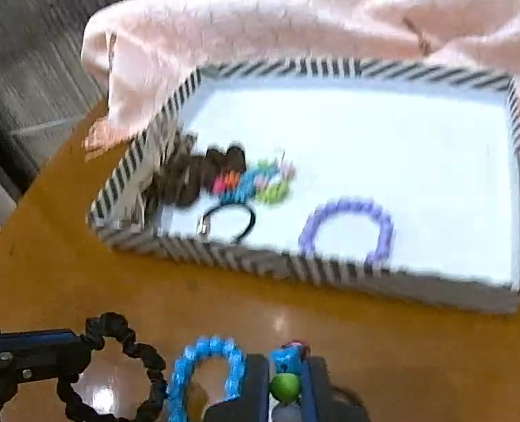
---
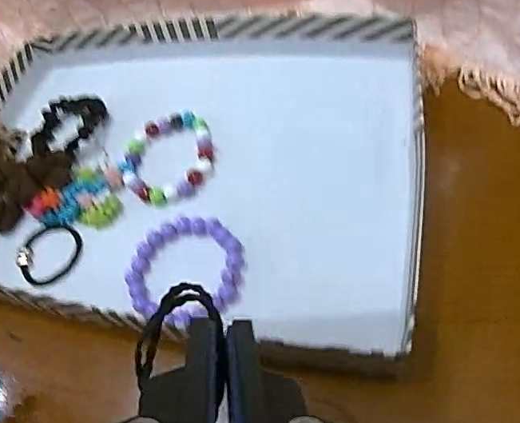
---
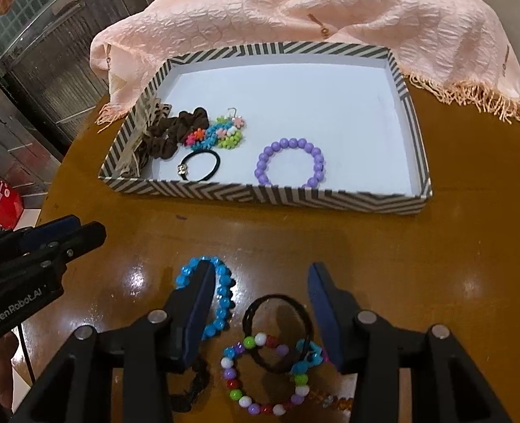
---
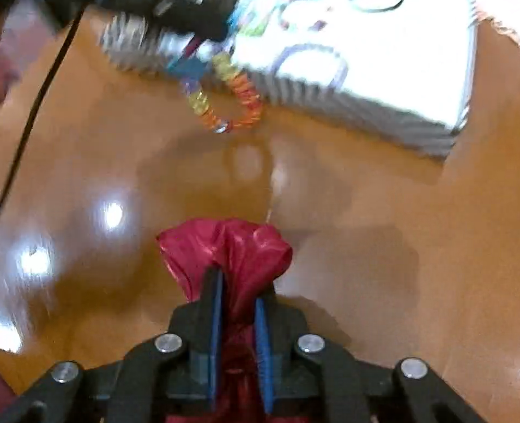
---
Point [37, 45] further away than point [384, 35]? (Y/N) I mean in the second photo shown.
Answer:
Y
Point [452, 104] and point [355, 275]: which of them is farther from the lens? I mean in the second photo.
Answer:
point [452, 104]
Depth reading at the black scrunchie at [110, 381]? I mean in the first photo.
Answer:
about 269 millimeters
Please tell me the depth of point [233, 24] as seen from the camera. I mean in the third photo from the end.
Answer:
about 339 millimeters
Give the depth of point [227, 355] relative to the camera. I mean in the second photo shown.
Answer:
about 113 millimeters
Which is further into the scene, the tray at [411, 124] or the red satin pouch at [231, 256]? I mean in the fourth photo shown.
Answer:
the tray
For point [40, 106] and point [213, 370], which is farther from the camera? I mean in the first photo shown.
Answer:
point [40, 106]
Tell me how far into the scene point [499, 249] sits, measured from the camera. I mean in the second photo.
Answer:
about 243 millimeters
